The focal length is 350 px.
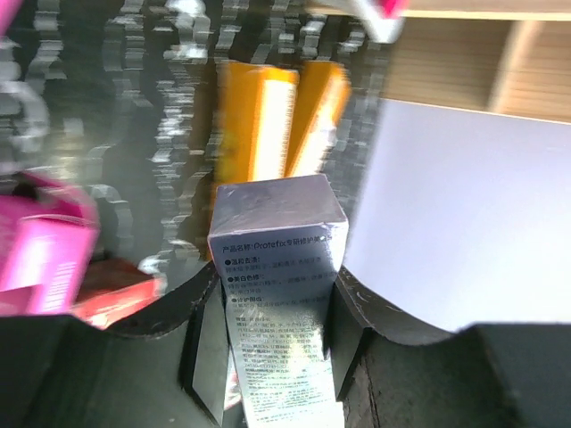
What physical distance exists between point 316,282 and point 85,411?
0.09 meters

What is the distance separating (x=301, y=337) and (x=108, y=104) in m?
0.18

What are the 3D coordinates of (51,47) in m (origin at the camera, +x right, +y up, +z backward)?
(-0.118, 0.085, -0.172)

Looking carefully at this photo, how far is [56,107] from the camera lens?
0.597 ft

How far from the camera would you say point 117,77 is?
20.6cm

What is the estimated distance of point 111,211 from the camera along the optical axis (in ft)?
0.75

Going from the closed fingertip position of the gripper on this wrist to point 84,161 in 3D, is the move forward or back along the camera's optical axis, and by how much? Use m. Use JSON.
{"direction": "forward", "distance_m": 0.054}

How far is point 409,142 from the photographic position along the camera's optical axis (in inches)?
30.00

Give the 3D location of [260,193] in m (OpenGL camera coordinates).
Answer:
(-0.010, 0.009, -0.130)

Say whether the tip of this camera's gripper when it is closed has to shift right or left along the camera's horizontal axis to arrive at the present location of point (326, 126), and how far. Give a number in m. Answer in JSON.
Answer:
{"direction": "right", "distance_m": 0.046}

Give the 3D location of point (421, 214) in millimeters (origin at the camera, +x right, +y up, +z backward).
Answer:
(296, 6, -762)

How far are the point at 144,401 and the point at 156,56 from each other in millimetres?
240

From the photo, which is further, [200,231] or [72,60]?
[200,231]

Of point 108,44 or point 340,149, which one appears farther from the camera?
point 340,149

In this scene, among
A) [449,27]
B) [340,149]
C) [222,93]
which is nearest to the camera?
[222,93]

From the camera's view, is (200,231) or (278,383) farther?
(200,231)

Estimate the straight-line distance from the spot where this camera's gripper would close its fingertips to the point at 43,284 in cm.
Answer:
11.4

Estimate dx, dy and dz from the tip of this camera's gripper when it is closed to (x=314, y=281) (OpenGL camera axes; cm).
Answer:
(1.1, -0.1, 3.9)

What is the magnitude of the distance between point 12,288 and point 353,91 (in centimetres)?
51.3

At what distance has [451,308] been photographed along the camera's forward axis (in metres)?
0.75

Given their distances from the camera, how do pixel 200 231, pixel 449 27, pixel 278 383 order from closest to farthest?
pixel 278 383
pixel 200 231
pixel 449 27

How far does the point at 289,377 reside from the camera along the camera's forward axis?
5.40 inches

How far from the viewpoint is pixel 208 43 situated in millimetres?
261

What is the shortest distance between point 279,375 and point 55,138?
0.17 metres

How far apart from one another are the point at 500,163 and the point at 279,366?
0.72 metres

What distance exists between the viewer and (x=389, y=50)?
2.139 ft

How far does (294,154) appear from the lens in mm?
368
